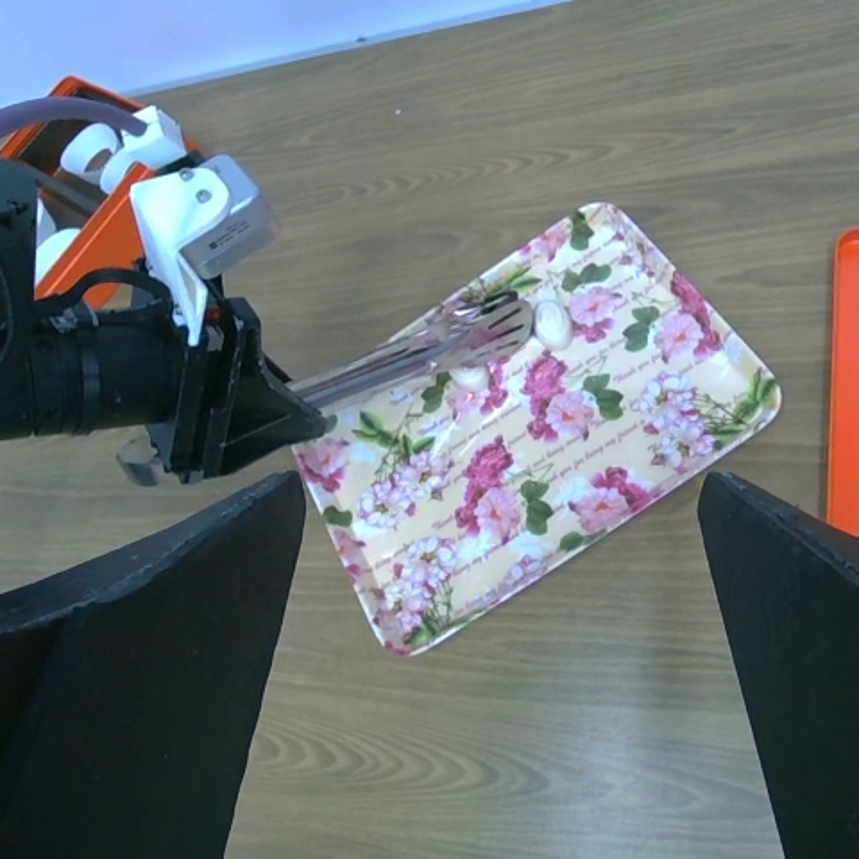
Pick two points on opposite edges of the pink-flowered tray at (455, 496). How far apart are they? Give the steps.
Real span ≈ 29.8 cm
Edge pixels: (336, 548), (702, 297)
Span in the image = √((702 − 336)² + (548 − 297)²) = 444 px
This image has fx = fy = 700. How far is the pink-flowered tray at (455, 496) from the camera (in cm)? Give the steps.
Depth = focal length × real span ÷ span in the image = 700 × 29.8 ÷ 444 = 47.0 cm
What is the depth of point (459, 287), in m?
0.542
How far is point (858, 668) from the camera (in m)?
0.087
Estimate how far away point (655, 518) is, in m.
0.433
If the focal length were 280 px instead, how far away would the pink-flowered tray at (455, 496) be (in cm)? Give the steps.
Depth = focal length × real span ÷ span in the image = 280 × 29.8 ÷ 444 = 18.8 cm
